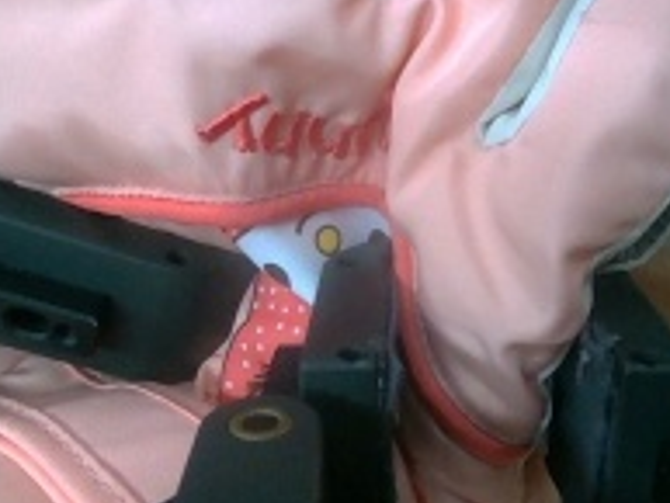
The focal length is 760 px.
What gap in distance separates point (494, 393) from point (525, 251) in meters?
0.018

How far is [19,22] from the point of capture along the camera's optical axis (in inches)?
3.36

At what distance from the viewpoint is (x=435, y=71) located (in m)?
0.078

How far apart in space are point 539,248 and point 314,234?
33 millimetres

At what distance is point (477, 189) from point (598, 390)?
25mm

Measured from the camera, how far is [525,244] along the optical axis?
0.248ft

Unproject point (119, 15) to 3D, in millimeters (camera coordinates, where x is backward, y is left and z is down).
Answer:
(-82, 22, -25)

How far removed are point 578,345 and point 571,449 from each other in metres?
0.012

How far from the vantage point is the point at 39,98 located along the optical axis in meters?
0.087

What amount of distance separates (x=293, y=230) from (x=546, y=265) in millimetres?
35

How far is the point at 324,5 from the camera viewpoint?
0.078 meters

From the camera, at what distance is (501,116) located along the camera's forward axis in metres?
0.077

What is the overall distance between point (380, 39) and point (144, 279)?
3.7 cm

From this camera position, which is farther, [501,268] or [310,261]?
[310,261]

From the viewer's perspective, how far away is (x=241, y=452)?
2.54 inches

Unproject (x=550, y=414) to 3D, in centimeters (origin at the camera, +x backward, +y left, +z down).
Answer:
(-8.9, -2.6, 2.0)

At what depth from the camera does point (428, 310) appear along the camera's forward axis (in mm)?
85

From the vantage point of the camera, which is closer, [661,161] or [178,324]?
[661,161]

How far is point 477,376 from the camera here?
8.4 cm

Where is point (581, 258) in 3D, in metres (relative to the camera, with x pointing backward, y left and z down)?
(-0.075, -0.025, 0.001)
